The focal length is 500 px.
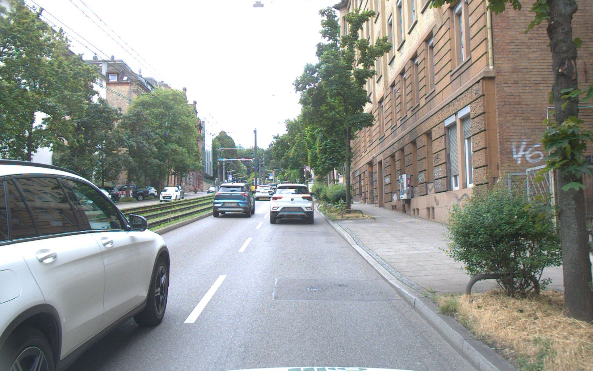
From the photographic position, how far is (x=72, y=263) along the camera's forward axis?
3.35 m

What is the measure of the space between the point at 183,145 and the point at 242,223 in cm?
4890

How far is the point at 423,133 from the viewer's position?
19.3 metres

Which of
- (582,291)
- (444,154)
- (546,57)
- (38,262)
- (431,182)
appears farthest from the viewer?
(431,182)

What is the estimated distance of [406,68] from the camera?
22449mm

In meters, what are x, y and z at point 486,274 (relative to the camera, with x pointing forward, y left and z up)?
(5.86, -2.17, -1.02)

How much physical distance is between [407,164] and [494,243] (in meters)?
16.5

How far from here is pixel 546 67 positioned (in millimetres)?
13203

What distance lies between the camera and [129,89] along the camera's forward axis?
251ft

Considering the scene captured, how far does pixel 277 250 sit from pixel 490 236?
6.96m

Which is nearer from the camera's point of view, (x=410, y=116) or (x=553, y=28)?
(x=553, y=28)

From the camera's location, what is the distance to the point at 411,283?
293 inches

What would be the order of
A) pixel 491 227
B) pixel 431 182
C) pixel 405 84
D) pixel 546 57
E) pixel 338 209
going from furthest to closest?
pixel 405 84
pixel 338 209
pixel 431 182
pixel 546 57
pixel 491 227

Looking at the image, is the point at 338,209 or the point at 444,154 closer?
the point at 444,154

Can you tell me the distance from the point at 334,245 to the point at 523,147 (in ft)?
18.1

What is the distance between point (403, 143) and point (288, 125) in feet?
150

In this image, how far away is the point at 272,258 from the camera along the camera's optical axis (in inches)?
415

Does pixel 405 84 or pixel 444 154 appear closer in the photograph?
pixel 444 154

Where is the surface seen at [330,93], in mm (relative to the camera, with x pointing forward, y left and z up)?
(18770, -1097, 3199)

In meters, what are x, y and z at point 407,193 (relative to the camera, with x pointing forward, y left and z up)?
(21.29, -4.54, -0.44)

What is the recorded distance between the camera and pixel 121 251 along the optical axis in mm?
4347

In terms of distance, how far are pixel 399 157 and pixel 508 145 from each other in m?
10.9

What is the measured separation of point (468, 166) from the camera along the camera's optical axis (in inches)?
595
